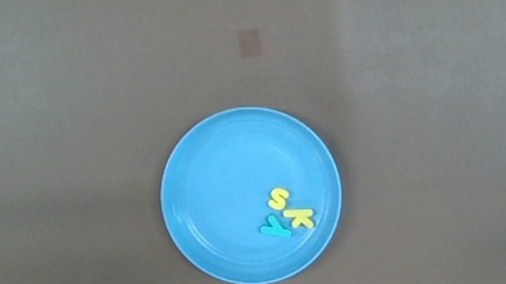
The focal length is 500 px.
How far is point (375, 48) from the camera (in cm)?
55.3
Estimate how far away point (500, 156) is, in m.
0.56
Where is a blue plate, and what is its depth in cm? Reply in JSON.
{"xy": [242, 154], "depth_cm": 56.2}
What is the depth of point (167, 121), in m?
0.57
